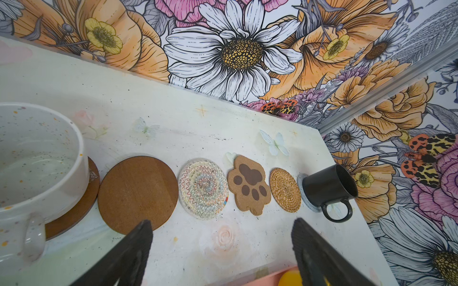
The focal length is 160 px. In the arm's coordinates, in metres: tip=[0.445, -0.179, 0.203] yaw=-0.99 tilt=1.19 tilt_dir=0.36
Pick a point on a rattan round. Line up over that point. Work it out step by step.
Rattan round: at (285, 190)
Going straight down, the gripper lands at: (154, 255)
Gap right in the picture: about 0.292 m
Gap up in the picture: about 0.139 m
Picture right, in the arm's axes = (cos(yaw), sin(yaw)) = (cos(-0.99), sin(-0.99)) = (0.549, -0.836)
Picture up, in the arm's axes = (-sin(yaw), cos(yaw)) = (0.836, 0.549)
Move = gap right * picture right + gap up * picture up = 0.292 * (0.549, -0.836) + 0.139 * (0.836, 0.549) = (0.277, -0.168) m
Target = tip + move = (0.445, -0.179) + (0.277, -0.168) = (0.722, -0.347) m
Distance to move = sqrt(0.277^2 + (-0.168)^2) = 0.324 m
Lined up to begin with (within 0.02 m)? 0.324 >= 0.02, so no
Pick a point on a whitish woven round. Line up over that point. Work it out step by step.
Whitish woven round: at (203, 190)
Going straight down, the gripper lands at: (154, 255)
Gap right in the picture: about 0.062 m
Gap up in the picture: about 0.096 m
Picture right, in the arm's axes = (cos(yaw), sin(yaw)) = (cos(-0.99), sin(-0.99)) = (0.549, -0.836)
Picture up, in the arm's axes = (-sin(yaw), cos(yaw)) = (0.836, 0.549)
Move = gap right * picture right + gap up * picture up = 0.062 * (0.549, -0.836) + 0.096 * (0.836, 0.549) = (0.114, 0.001) m
Target = tip + move = (0.445, -0.179) + (0.114, 0.001) = (0.559, -0.178) m
Distance to move = sqrt(0.114^2 + 0.001^2) = 0.114 m
Lined up to begin with (within 0.02 m)? 0.114 >= 0.02, so no
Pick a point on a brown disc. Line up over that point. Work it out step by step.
Brown disc: at (137, 193)
Going straight down, the gripper lands at: (154, 255)
Gap right in the picture: about -0.044 m
Gap up in the picture: about 0.070 m
Picture right, in the arm's axes = (cos(yaw), sin(yaw)) = (cos(-0.99), sin(-0.99)) = (0.549, -0.836)
Picture up, in the arm's axes = (-sin(yaw), cos(yaw)) = (0.836, 0.549)
Move = gap right * picture right + gap up * picture up = -0.044 * (0.549, -0.836) + 0.070 * (0.836, 0.549) = (0.034, 0.075) m
Target = tip + move = (0.445, -0.179) + (0.034, 0.075) = (0.479, -0.104) m
Distance to move = sqrt(0.034^2 + 0.075^2) = 0.082 m
Lined up to begin with (within 0.02 m)? 0.082 >= 0.02, so no
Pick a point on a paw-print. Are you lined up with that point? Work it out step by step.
Paw-print: at (248, 184)
Going straight down, the gripper lands at: (154, 255)
Gap right in the picture: about 0.169 m
Gap up in the picture: about 0.128 m
Picture right, in the arm's axes = (cos(yaw), sin(yaw)) = (cos(-0.99), sin(-0.99)) = (0.549, -0.836)
Picture up, in the arm's axes = (-sin(yaw), cos(yaw)) = (0.836, 0.549)
Move = gap right * picture right + gap up * picture up = 0.169 * (0.549, -0.836) + 0.128 * (0.836, 0.549) = (0.200, -0.071) m
Target = tip + move = (0.445, -0.179) + (0.200, -0.071) = (0.645, -0.250) m
Distance to move = sqrt(0.200^2 + (-0.071)^2) = 0.212 m
Lined up (within 0.02 m)? 0.212 >= 0.02, so no
